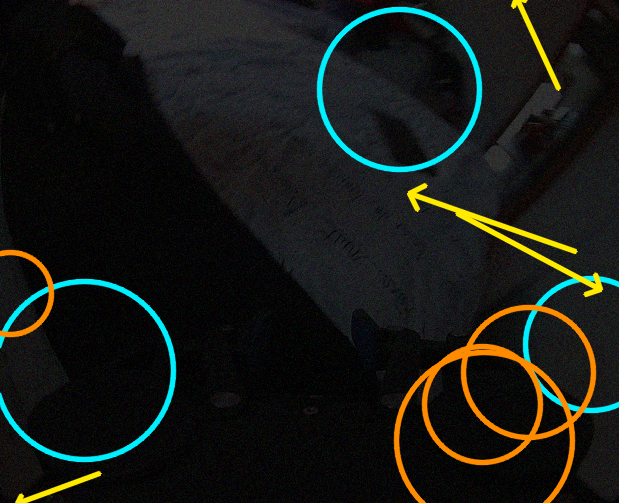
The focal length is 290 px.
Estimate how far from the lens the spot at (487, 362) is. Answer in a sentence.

The spot at (487, 362) sits about 2.8 inches away.

